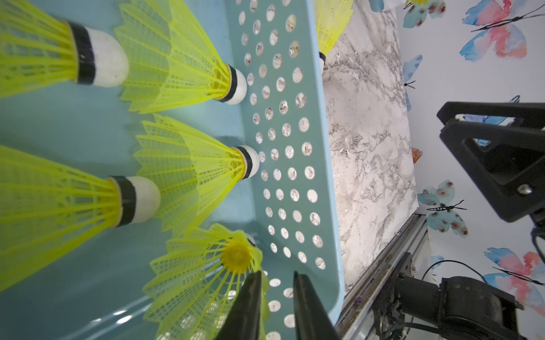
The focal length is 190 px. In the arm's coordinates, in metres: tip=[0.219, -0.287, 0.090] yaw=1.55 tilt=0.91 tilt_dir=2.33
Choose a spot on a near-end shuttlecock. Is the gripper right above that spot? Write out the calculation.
Near-end shuttlecock: at (196, 169)
Going straight down, the gripper lands at: (212, 251)
Error right in the image ≈ -0.026 m
Error up in the image ≈ 0.054 m
Image right, in the arm's axes = (cos(yaw), sin(yaw)) = (cos(1.55), sin(1.55)) = (0.021, 1.000)
Image up, in the arm's axes = (-sin(yaw), cos(yaw)) = (-1.000, 0.021)
Move = error right × image right + error up × image up = -0.026 × (0.021, 1.000) + 0.054 × (-1.000, 0.021) = (-0.055, -0.025) m
Goal = tip + move = (0.219, -0.287) + (-0.055, -0.025) = (0.164, -0.312) m
Distance to move = √((-0.055)² + (-0.025)²) = 0.060 m
Lined up (within 0.02 m)? 0.060 ≥ 0.02, so no
